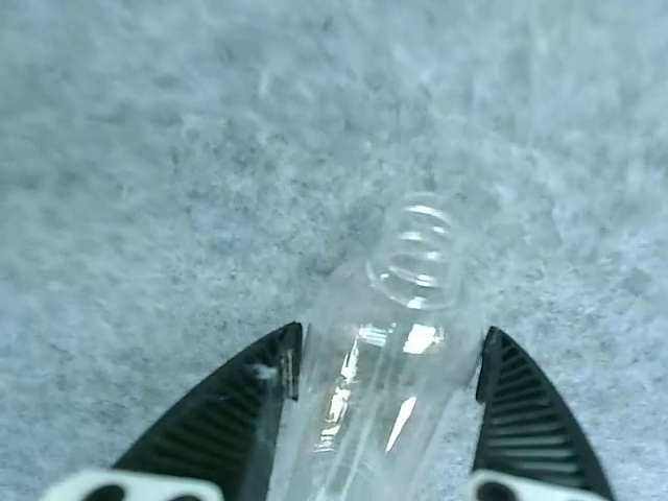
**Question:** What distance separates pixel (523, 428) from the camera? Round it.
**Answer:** 9 cm

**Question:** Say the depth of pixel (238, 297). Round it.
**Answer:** 14 cm

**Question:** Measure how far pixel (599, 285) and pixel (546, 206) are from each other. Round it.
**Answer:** 3 cm

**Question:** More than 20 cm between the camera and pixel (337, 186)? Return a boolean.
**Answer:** false

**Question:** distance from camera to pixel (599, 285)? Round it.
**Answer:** 13 cm

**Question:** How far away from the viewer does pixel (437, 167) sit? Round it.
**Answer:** 11 cm

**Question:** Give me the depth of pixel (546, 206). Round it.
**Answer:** 12 cm

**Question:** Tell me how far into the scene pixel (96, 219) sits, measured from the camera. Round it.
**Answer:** 13 cm

